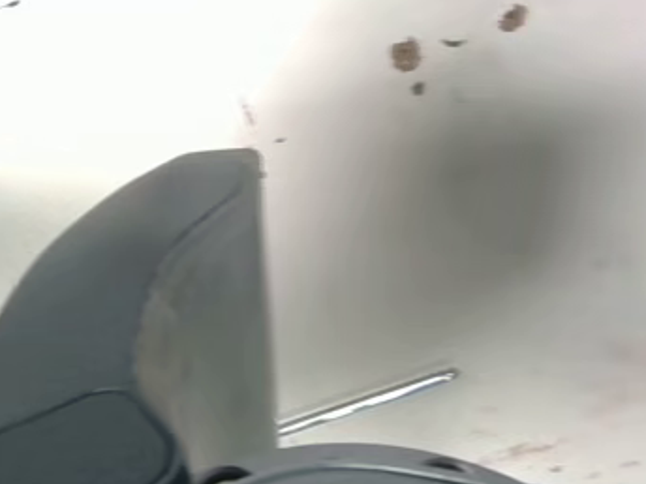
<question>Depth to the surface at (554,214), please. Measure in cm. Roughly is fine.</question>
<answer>Approximately 32 centimeters</answer>
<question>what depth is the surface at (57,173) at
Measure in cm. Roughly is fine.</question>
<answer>Approximately 30 centimeters</answer>
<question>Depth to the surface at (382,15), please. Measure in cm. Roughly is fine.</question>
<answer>Approximately 27 centimeters</answer>
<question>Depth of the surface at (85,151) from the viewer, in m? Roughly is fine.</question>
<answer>Approximately 0.29 meters</answer>
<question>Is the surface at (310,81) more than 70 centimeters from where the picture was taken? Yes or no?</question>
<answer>No</answer>
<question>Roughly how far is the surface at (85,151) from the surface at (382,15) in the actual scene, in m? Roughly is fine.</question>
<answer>Approximately 0.13 meters</answer>
